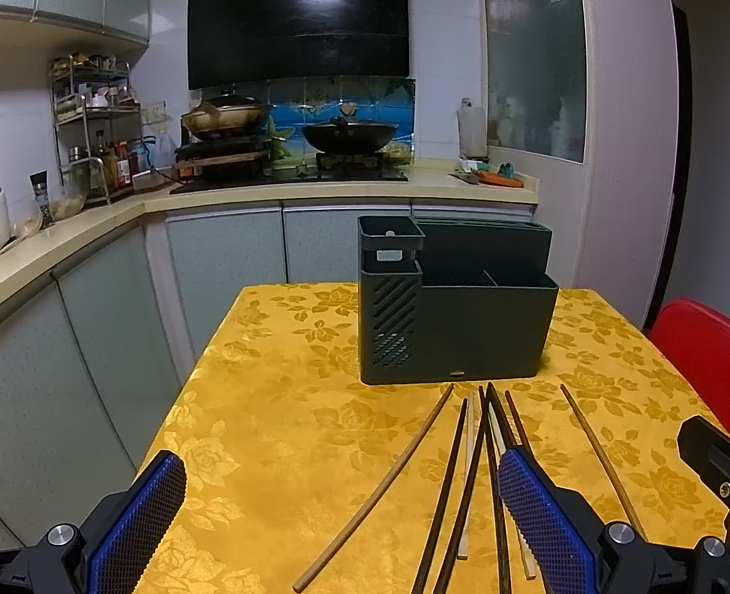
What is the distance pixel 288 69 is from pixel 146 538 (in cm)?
151.8

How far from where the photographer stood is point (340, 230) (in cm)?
109.8

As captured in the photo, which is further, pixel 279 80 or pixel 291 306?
pixel 279 80

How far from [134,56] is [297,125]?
838mm

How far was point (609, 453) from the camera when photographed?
302mm

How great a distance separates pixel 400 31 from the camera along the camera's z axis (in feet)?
3.98

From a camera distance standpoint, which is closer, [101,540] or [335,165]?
[101,540]

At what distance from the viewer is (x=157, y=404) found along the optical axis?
109.3 centimetres

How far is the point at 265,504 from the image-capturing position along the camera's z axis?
0.26m

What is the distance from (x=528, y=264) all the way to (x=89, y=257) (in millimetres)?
914

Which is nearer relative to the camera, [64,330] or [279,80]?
[64,330]

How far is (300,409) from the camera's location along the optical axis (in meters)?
0.37

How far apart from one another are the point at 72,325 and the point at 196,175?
898 mm

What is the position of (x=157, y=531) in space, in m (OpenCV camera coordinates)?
(-0.054, 0.059, 0.076)

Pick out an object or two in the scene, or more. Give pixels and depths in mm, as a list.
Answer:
- table [245, 437]: 328 mm

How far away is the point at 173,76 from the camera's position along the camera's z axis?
131.2cm

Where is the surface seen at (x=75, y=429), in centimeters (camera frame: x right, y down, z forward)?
(-64.9, 27.8, 65.0)

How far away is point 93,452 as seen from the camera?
27.65 inches
